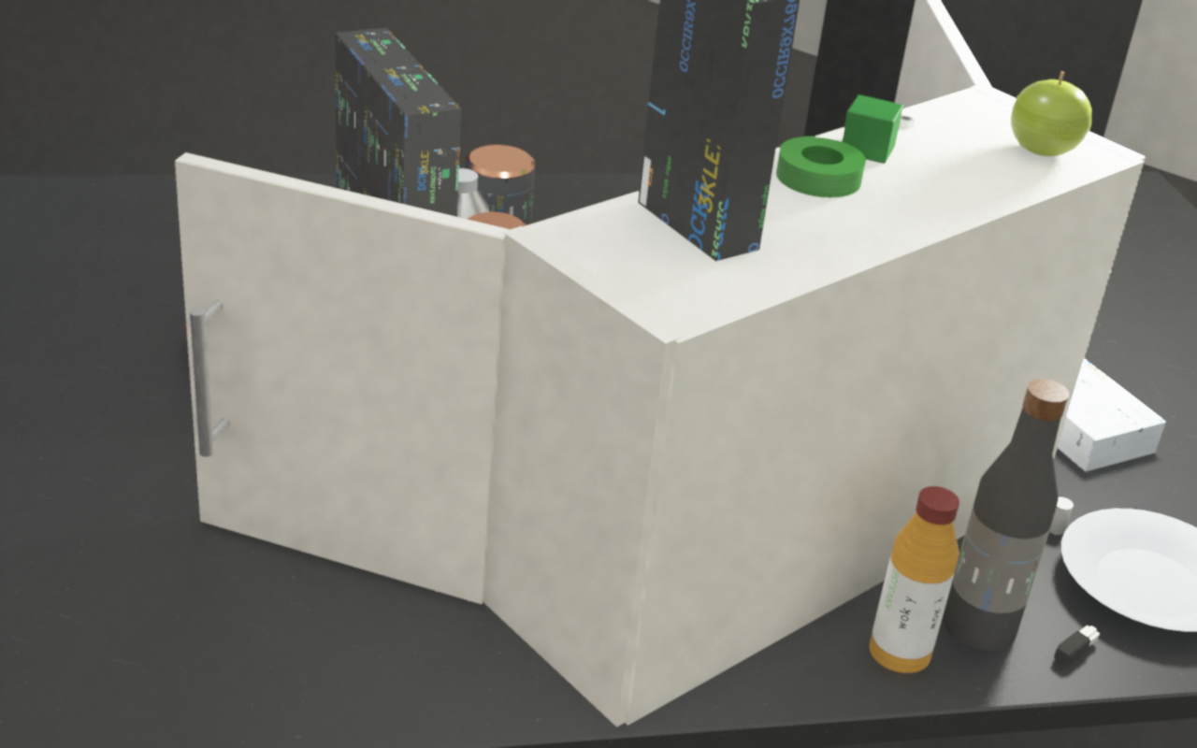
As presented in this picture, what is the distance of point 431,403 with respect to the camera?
1.156 metres

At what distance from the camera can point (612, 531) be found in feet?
3.529

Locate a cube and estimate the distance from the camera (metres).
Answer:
(872, 127), 1.200 metres

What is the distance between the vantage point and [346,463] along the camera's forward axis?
1214 millimetres

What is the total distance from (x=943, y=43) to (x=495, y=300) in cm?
60.7

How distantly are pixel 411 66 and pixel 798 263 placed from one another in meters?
0.496

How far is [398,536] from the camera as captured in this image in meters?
1.235

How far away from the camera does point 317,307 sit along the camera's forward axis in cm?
114.5

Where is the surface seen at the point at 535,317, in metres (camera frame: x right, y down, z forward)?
(-0.043, -0.039, 1.070)

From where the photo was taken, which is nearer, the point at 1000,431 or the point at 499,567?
the point at 499,567

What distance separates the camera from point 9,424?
4.569 feet

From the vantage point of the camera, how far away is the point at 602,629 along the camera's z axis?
1.124m

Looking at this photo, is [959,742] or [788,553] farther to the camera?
[959,742]

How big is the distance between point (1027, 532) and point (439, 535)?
0.448 meters

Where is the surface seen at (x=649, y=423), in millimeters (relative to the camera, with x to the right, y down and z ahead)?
(33, 31, 1005)

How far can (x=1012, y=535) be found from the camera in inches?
46.80

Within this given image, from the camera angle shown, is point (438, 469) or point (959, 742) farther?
point (959, 742)

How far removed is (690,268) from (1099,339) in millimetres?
787
